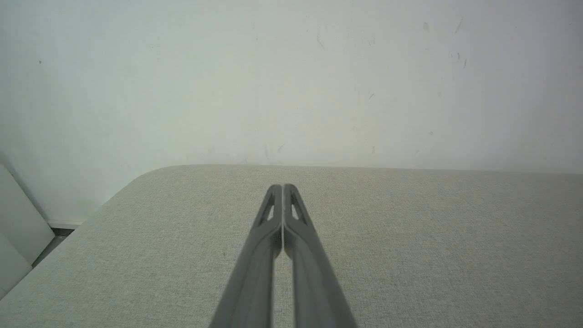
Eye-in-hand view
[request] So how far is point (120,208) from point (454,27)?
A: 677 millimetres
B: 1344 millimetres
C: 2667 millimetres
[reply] A
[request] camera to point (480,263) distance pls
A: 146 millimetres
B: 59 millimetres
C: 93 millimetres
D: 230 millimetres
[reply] D
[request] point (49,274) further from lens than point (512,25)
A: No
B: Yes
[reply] A
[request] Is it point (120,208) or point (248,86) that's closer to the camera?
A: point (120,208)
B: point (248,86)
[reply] A
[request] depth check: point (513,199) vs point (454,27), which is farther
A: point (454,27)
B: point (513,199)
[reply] A
